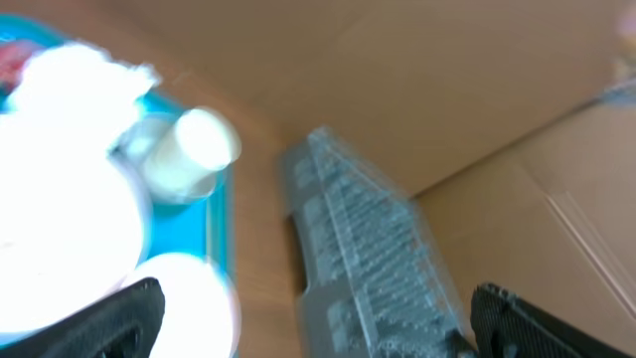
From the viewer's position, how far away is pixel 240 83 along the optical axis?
65.0 cm

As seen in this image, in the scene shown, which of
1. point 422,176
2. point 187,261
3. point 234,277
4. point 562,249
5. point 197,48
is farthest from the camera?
point 422,176

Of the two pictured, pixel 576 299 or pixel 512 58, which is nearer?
pixel 512 58

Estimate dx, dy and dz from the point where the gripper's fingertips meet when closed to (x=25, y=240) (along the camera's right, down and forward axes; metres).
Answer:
(-0.236, 0.015, 0.162)

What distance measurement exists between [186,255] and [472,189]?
0.91 metres

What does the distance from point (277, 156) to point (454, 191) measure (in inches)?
25.68

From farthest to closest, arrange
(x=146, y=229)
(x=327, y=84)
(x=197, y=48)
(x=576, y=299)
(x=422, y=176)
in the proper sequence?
(x=422, y=176)
(x=576, y=299)
(x=327, y=84)
(x=197, y=48)
(x=146, y=229)

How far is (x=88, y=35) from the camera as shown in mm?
441

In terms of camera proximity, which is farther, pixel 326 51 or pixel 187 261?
pixel 326 51

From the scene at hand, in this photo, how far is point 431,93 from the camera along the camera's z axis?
0.76 metres

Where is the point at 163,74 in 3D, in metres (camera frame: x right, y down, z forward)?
(-0.257, -0.174, 0.528)

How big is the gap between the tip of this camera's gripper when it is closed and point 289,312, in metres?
0.41

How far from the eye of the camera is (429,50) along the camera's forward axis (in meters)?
0.67

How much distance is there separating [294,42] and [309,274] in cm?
42.0

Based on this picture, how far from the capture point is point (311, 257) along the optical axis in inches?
20.81

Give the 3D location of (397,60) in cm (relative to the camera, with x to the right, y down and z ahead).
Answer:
(16.2, -25.0, 67.2)

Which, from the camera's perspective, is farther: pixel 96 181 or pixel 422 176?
pixel 422 176

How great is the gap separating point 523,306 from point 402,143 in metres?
0.84

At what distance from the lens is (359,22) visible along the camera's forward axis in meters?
0.59

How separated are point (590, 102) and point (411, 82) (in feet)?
1.92

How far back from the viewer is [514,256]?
0.89 m

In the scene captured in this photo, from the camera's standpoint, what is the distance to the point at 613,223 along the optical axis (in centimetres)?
79.4

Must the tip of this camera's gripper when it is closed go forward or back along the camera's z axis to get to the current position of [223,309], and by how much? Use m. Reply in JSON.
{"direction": "forward", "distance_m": 0.240}

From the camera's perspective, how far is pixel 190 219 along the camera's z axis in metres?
0.41

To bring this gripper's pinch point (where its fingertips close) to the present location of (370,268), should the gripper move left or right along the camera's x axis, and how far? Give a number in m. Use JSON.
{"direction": "right", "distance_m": 0.102}

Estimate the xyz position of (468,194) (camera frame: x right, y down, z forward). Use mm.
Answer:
(476, 46, 1027)

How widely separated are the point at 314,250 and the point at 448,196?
2.257 ft
